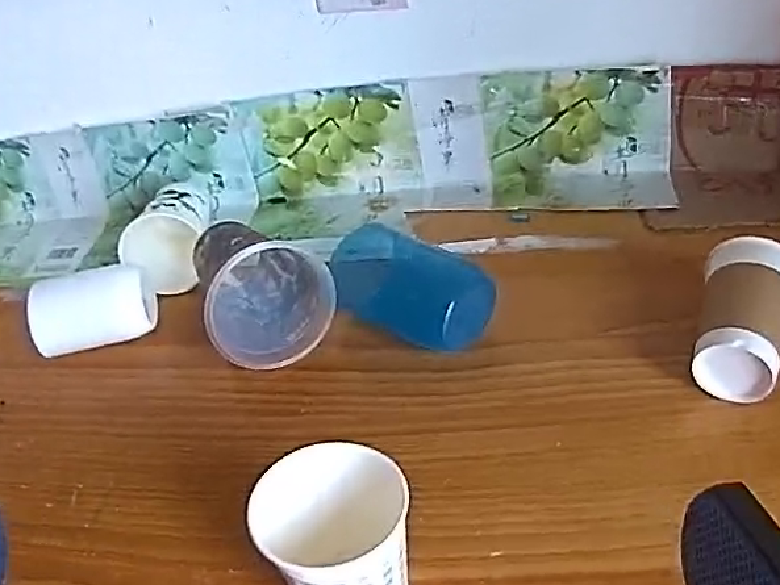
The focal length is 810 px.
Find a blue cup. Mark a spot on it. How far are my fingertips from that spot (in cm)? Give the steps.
Where the fingertips would meet: pixel (354, 479), depth: about 12.9 cm
Blue cup: pixel (418, 304), depth: about 52.2 cm
Ahead = object depth - fingertip depth = 52.2 - 12.9 = 39.3 cm
Right of the fingertips: about 4.5 cm
Down from the fingertips: about -0.5 cm
Straight-line distance = sqrt(ahead^2 + right^2 + down^2) = sqrt(39.3^2 + 4.5^2 + (-0.5)^2) = 39.6 cm
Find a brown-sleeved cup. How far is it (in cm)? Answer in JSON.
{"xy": [747, 317], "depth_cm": 43.3}
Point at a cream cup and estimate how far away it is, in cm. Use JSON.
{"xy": [162, 241], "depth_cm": 63.4}
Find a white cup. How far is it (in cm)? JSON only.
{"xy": [90, 313], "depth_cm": 58.7}
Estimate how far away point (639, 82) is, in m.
0.619
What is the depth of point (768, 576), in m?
0.086
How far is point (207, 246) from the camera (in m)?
0.597
